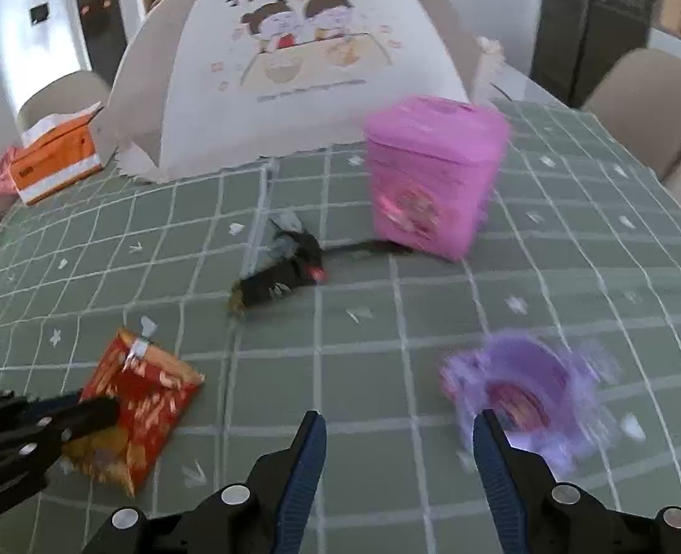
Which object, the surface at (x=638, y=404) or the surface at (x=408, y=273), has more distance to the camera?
the surface at (x=408, y=273)
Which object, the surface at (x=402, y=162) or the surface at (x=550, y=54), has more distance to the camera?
the surface at (x=550, y=54)
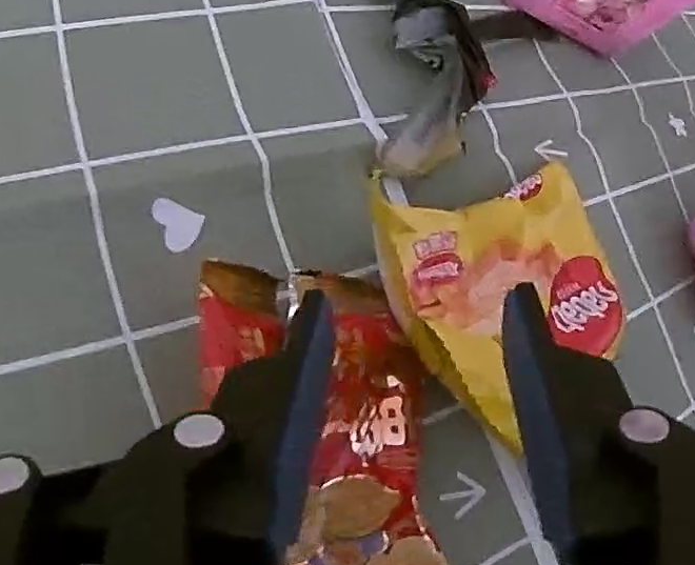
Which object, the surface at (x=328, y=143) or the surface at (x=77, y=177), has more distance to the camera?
the surface at (x=328, y=143)
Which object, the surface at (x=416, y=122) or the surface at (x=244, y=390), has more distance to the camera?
the surface at (x=416, y=122)
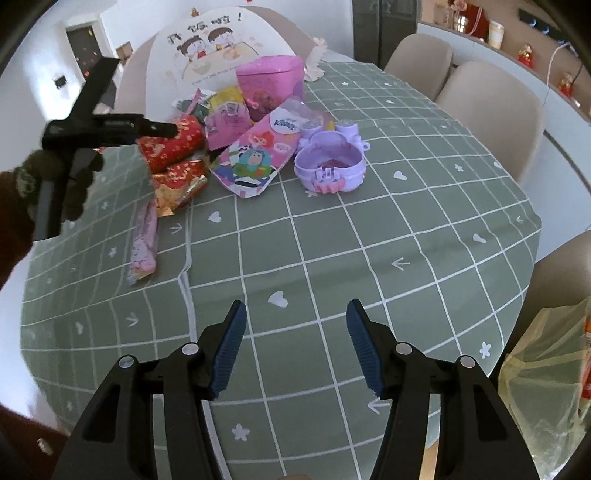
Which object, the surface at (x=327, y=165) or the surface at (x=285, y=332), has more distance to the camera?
the surface at (x=327, y=165)
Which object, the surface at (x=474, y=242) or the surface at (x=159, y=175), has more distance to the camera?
the surface at (x=159, y=175)
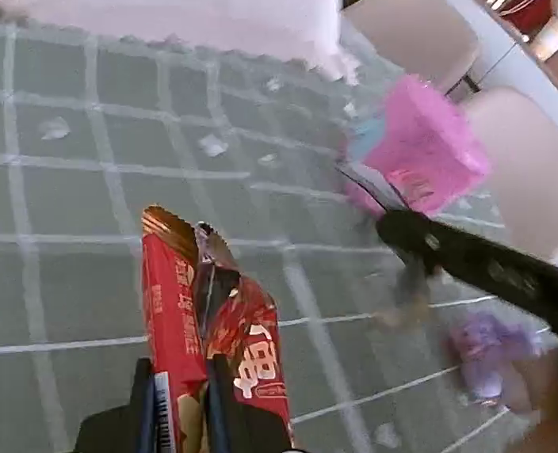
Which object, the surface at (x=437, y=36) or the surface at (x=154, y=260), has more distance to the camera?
the surface at (x=437, y=36)
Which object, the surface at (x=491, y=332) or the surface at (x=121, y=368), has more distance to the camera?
the surface at (x=491, y=332)
